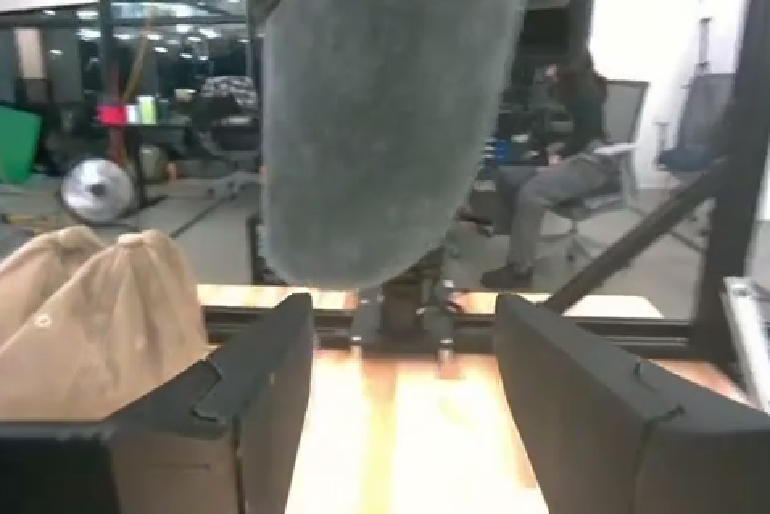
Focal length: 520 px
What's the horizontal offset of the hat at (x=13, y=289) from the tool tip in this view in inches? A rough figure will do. left: 10
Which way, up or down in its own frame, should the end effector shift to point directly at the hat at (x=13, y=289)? down
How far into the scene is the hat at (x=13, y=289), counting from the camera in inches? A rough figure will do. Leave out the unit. 14
